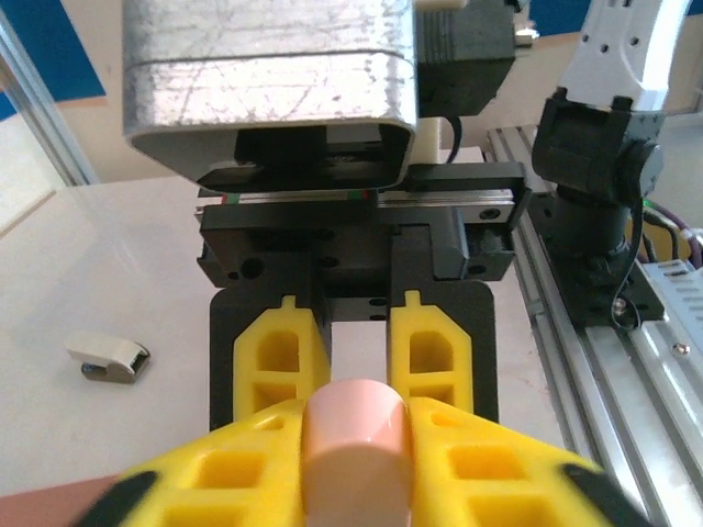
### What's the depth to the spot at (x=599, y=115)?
31.0 cm.

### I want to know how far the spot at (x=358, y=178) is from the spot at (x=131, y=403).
It's about 34.8 cm.

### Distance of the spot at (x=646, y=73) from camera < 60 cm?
yes

